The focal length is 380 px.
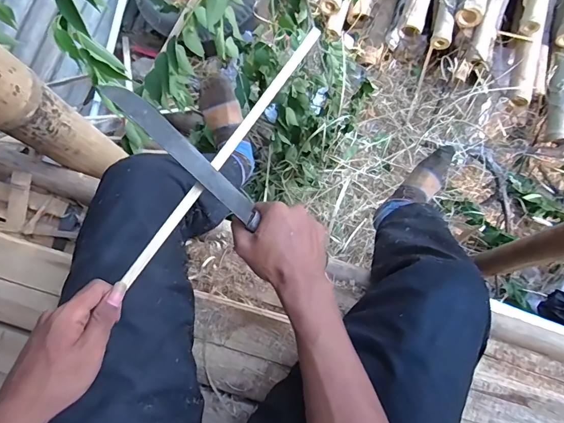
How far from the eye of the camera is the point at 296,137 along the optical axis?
993 mm

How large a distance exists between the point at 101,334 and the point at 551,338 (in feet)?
2.023

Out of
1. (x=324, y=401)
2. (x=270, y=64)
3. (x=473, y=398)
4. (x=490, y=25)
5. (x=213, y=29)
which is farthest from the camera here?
(x=490, y=25)

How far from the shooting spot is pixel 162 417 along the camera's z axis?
38.6 cm

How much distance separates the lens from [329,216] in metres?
1.154

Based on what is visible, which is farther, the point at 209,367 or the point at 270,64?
the point at 270,64

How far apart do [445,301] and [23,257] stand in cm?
52.3

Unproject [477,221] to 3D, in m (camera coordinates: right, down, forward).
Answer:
(0.599, 0.031, 1.169)

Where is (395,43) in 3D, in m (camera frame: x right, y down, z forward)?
(0.401, -0.593, 1.350)

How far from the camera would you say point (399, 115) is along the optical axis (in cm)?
130.5

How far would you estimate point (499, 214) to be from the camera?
4.087ft

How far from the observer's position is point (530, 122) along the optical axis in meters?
1.310

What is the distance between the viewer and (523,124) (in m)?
1.272

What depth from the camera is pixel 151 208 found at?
1.404ft

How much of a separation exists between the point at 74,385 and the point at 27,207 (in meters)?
0.390

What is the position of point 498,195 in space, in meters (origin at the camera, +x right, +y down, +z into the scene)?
(0.668, -0.048, 1.176)

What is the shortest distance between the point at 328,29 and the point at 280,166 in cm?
58.2

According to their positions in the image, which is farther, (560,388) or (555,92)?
(555,92)

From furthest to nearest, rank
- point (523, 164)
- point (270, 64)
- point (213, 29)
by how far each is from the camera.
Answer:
point (523, 164) → point (270, 64) → point (213, 29)

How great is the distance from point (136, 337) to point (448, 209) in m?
1.072

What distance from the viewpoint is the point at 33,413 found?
0.297 m

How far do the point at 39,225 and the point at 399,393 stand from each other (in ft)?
1.845

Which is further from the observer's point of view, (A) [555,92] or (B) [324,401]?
(A) [555,92]
